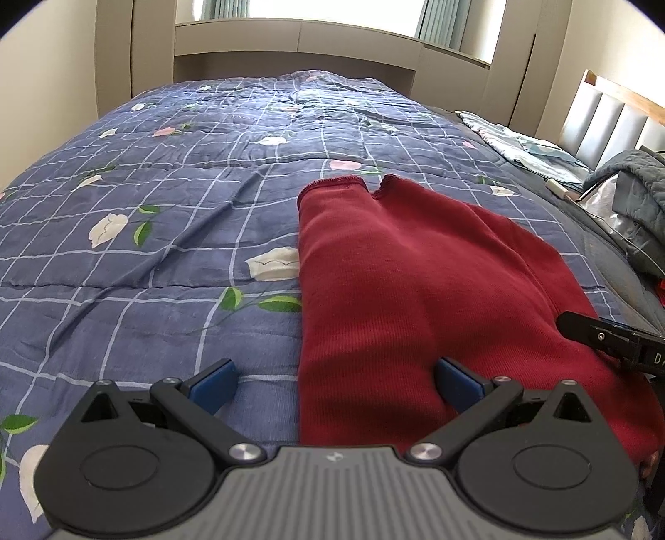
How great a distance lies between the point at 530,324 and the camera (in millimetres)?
157

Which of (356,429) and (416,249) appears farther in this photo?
(416,249)

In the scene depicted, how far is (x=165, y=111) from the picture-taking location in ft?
1.88

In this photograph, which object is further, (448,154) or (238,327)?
(448,154)

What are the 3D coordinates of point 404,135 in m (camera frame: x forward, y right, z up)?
(0.548, 0.134, 0.302)

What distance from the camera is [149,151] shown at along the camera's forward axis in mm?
382

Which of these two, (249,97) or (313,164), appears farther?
(249,97)

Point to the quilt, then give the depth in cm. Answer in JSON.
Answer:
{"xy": [166, 208], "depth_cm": 27.1}

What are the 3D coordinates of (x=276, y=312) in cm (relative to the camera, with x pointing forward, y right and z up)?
(19.4, -3.8, -1.5)

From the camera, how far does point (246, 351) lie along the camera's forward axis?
0.17 metres

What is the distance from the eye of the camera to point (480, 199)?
37.9 centimetres

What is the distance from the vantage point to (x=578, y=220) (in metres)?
0.54

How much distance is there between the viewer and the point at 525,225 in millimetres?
345

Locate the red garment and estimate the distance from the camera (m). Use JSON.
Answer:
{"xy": [416, 299], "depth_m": 0.157}

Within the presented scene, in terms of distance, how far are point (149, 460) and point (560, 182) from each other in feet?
3.47

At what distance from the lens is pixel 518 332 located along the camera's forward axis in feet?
0.51

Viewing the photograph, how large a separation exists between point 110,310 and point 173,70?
5.824 ft

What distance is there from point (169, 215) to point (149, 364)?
0.544 ft

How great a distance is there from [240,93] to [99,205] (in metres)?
0.68
